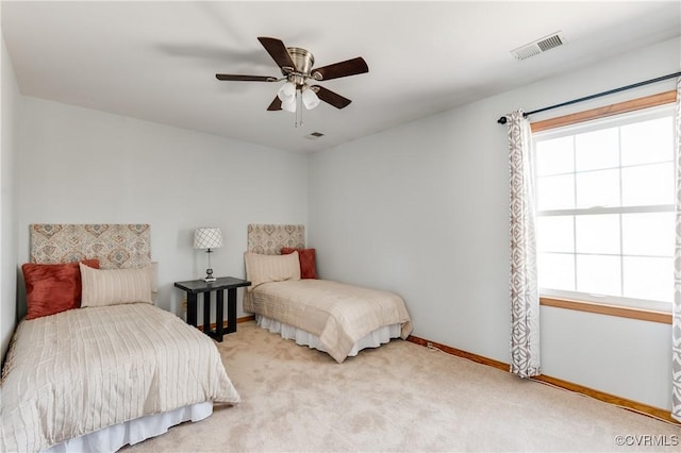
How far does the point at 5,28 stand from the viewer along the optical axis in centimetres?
200

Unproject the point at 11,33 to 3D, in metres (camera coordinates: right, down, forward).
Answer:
(-2.12, -1.24, 2.06)

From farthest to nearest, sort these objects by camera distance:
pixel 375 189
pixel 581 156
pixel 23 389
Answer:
pixel 375 189 > pixel 581 156 > pixel 23 389

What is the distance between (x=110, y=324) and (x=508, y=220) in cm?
343

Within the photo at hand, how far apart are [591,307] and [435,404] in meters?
1.40

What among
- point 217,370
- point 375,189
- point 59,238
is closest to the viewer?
point 217,370

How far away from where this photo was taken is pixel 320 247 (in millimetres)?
5051

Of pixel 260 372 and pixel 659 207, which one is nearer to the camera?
pixel 659 207

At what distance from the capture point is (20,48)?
222cm

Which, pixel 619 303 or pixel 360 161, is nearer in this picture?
pixel 619 303

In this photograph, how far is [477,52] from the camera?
2.29 metres

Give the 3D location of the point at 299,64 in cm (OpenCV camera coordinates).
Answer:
(-29, -114, 224)

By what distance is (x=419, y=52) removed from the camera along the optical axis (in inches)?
90.0

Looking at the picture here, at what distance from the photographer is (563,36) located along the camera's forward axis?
210 cm

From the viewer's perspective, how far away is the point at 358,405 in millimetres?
2307

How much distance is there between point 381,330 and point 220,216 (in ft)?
8.36

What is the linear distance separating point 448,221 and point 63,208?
393 cm

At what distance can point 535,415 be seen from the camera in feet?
7.21

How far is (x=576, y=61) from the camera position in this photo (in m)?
2.41

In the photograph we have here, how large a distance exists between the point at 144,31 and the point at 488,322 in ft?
11.7

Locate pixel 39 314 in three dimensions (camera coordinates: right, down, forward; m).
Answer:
(-2.57, 0.75, 2.73)

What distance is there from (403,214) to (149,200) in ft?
9.83
